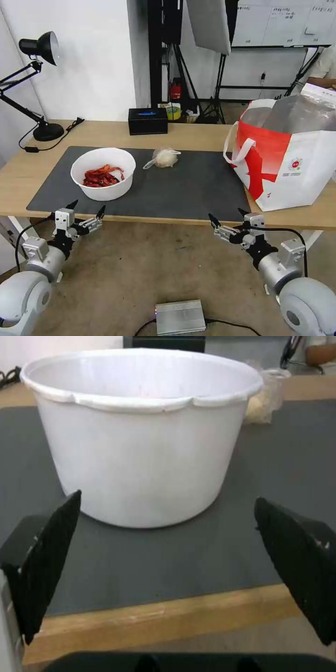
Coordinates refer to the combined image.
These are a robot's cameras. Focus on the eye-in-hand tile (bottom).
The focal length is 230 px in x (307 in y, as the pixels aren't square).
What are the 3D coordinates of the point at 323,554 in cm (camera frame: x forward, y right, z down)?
(9.3, 6.0, 1.5)

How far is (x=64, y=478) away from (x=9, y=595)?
0.15 metres

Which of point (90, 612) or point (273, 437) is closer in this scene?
point (90, 612)

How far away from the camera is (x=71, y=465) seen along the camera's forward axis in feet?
0.62

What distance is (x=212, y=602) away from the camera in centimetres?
16.6

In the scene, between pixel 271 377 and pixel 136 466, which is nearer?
pixel 136 466

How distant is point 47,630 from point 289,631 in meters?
0.18

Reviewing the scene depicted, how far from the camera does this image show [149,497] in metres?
0.19

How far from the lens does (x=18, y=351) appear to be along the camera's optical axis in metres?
0.62

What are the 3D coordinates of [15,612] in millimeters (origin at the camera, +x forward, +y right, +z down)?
(73, -52, 28)

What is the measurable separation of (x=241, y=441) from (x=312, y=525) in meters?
0.29

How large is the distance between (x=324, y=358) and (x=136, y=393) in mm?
2023

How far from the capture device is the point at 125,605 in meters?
0.16

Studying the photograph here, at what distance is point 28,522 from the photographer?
91 mm

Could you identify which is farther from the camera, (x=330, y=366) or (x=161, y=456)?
(x=330, y=366)

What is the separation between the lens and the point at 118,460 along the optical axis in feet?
0.55

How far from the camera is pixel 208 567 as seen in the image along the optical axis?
0.612 ft

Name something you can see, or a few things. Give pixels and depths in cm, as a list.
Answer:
- bowl (141, 458): 16.7 cm
